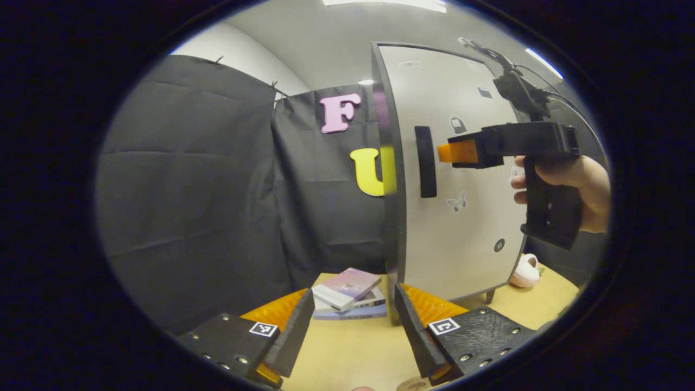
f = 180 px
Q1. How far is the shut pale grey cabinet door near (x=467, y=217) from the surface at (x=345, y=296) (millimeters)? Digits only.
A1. 478

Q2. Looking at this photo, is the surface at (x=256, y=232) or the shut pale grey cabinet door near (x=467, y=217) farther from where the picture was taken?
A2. surface at (x=256, y=232)

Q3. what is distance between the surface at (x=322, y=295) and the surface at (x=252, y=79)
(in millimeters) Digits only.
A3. 1503

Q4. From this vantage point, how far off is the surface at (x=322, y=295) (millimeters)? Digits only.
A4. 527

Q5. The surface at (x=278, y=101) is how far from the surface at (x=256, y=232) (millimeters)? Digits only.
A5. 1115

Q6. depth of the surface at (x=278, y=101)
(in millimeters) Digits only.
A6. 1106

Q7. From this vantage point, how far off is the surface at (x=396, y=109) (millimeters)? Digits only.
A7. 320

